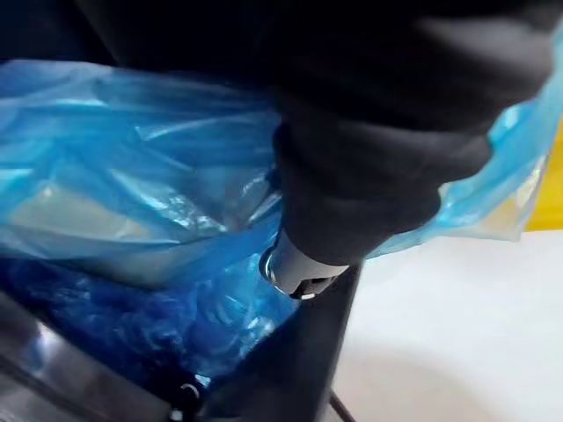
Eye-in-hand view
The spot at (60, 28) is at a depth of 101 mm.
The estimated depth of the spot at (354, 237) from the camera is 68 mm.
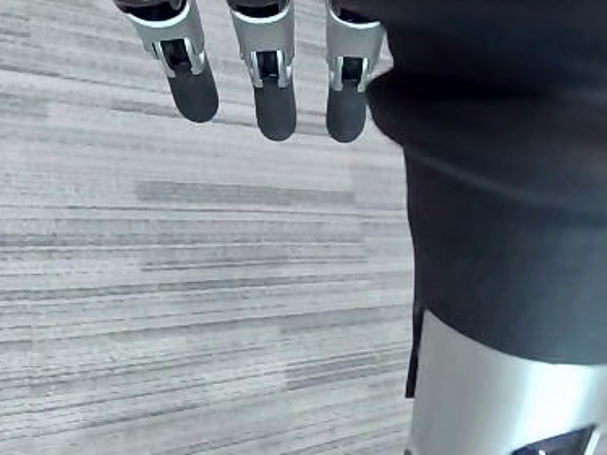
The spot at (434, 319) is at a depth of 73 mm.
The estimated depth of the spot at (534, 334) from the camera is 62 mm.
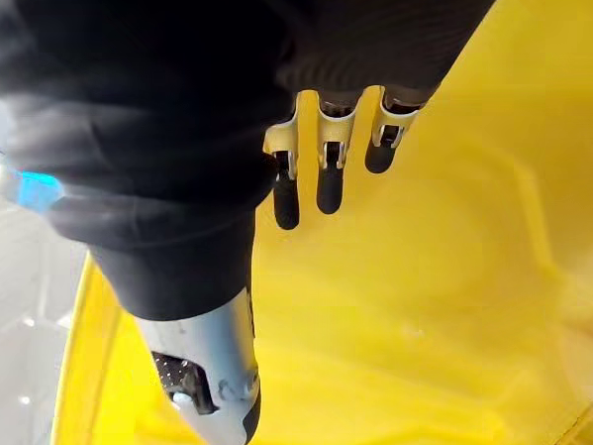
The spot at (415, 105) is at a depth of 112 mm.
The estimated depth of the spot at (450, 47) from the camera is 67 mm.
